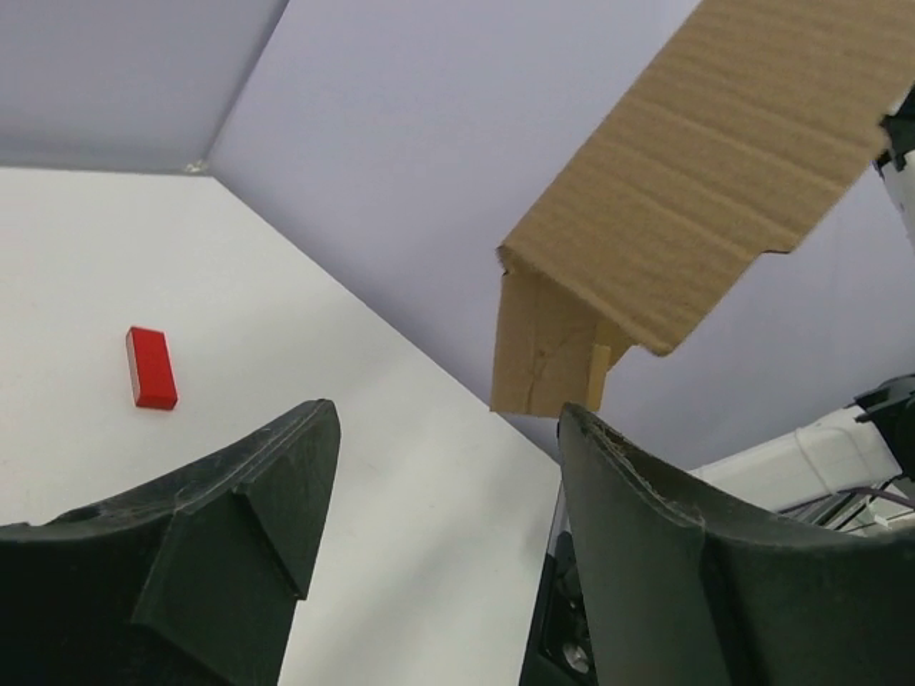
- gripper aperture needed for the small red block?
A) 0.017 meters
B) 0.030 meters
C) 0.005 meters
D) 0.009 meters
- B
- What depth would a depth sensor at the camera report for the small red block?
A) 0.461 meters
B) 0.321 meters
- A
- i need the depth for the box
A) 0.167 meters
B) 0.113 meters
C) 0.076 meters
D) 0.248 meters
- B
